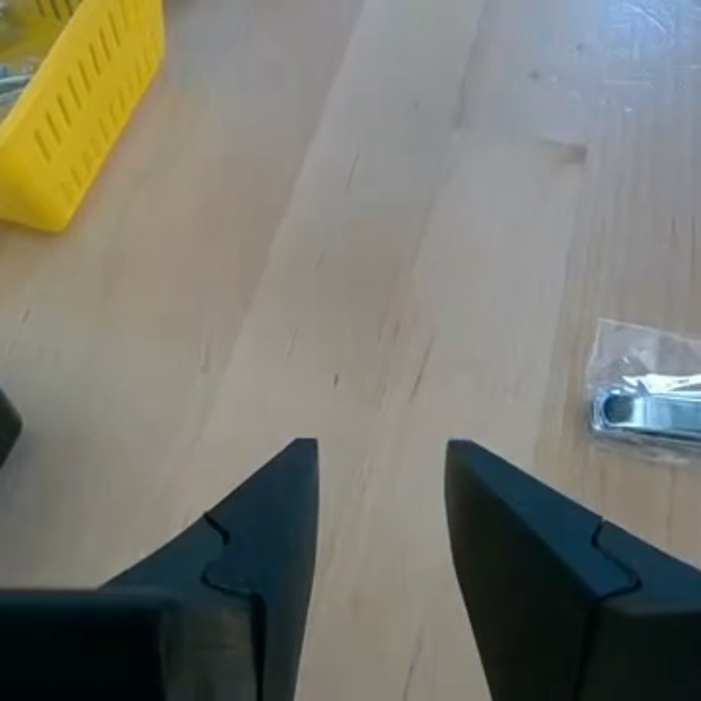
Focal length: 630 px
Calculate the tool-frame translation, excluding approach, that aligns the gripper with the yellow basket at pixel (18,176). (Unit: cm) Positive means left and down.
9.6, -4.3
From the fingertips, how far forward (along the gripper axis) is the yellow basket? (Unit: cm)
8.7
